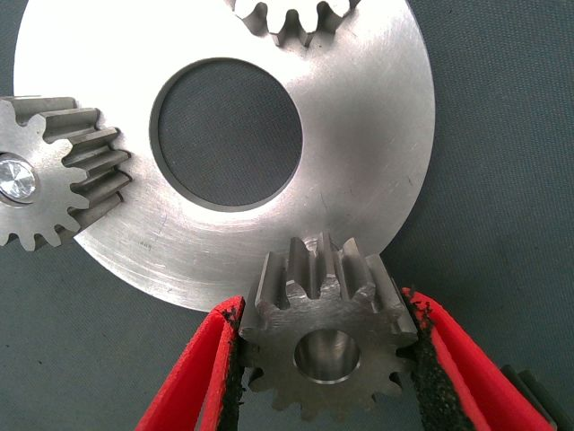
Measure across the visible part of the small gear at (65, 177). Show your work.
Physical span ~ 4.2 cm
Opposite edges: (65, 98), (65, 239)
Span in the image = 239 - 98 = 141 px
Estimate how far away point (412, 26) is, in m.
0.10
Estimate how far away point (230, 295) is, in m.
0.13
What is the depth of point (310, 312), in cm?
7.5
